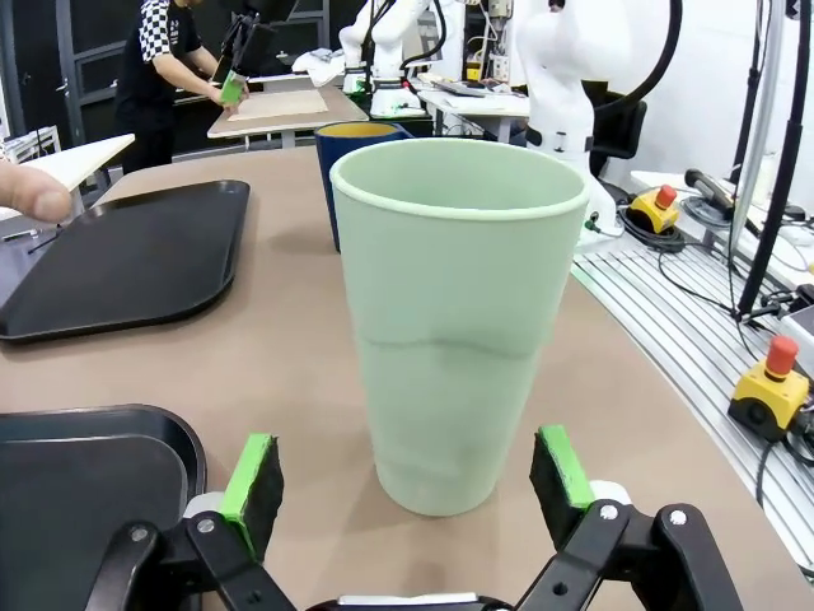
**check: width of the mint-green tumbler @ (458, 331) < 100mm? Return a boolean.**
True

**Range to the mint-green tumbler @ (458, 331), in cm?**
About 13.8cm.

